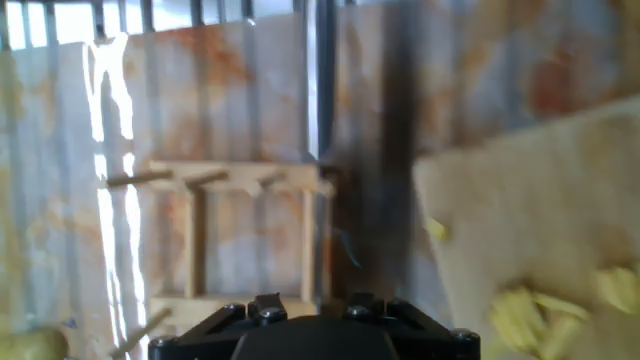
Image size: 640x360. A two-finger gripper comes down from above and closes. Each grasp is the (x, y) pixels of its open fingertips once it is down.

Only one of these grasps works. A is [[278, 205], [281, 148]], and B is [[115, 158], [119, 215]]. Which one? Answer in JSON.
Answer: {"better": "A", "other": "off_balance"}

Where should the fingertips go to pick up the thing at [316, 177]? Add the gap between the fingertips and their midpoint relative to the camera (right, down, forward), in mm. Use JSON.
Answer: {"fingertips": [[223, 148], [225, 204]], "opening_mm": 45, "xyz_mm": [-79, 0, 361]}

